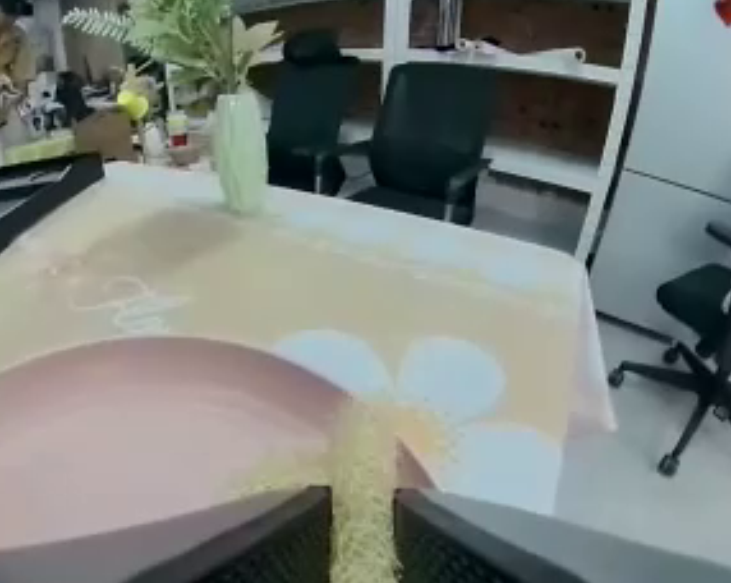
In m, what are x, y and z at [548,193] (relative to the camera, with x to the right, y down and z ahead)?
(0.977, -0.529, 1.926)

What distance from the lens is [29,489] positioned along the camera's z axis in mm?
125

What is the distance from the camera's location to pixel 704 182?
113.5cm

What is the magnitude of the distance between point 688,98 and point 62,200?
5.795ft

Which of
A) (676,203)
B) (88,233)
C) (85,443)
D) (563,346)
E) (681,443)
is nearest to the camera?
(85,443)

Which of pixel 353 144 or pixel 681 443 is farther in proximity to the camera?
pixel 353 144

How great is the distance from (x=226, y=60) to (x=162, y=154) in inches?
42.08

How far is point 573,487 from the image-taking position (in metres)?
0.930

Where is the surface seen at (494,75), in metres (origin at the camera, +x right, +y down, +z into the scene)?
(0.481, -0.807, 1.298)

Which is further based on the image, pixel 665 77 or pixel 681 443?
pixel 665 77

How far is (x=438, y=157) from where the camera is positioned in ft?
4.533

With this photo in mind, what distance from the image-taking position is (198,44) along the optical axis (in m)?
0.305

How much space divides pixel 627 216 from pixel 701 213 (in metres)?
0.289

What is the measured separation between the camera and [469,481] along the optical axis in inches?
6.08

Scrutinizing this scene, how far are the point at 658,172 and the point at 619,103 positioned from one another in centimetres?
29.8

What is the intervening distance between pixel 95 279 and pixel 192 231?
4.32 inches

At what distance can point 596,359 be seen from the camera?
0.345 m

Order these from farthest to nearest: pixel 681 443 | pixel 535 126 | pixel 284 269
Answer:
pixel 535 126, pixel 681 443, pixel 284 269

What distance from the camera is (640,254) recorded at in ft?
4.518

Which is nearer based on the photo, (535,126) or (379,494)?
(379,494)

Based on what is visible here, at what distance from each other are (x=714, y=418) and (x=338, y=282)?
62.93 inches

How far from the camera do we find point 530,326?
25.3 centimetres

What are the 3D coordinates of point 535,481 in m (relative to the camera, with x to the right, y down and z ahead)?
(0.076, 0.085, 0.154)
